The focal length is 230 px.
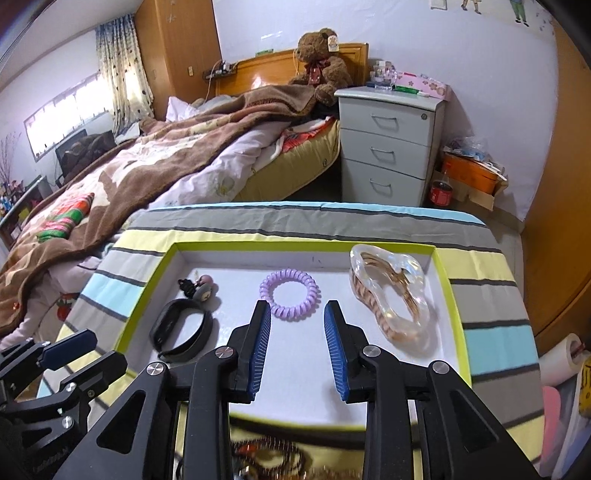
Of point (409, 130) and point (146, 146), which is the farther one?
point (146, 146)

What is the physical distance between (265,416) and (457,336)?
15.2 cm

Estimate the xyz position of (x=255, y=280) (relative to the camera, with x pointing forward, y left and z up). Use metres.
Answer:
(0.224, 0.039, -0.040)

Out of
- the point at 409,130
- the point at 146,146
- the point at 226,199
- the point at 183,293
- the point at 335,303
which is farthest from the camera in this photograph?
the point at 146,146

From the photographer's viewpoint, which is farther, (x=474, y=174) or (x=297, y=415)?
(x=474, y=174)

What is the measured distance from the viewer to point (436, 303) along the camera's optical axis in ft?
0.573

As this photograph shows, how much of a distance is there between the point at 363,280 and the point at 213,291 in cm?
14.4

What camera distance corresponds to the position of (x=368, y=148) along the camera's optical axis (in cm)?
85.9

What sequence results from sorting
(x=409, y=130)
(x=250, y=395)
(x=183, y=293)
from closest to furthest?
1. (x=250, y=395)
2. (x=183, y=293)
3. (x=409, y=130)

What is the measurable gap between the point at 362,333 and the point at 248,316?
0.428 feet

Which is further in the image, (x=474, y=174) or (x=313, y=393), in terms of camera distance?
(x=474, y=174)

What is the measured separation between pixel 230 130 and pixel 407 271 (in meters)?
0.787

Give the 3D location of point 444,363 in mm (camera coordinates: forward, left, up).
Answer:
(62, -54, -44)

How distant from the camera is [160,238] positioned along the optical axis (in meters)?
0.301

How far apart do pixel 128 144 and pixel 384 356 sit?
2024mm

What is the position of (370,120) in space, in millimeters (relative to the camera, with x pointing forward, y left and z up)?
(775, -288, 461)

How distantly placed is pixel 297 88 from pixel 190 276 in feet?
3.434

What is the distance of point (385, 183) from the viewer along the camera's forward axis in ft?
2.981

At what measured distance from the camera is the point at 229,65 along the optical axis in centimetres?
147.4

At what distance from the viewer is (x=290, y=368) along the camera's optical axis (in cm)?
15.7

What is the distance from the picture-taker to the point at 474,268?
20.1cm

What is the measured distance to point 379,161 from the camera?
2.832 ft

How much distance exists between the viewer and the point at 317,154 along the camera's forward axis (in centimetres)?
88.0
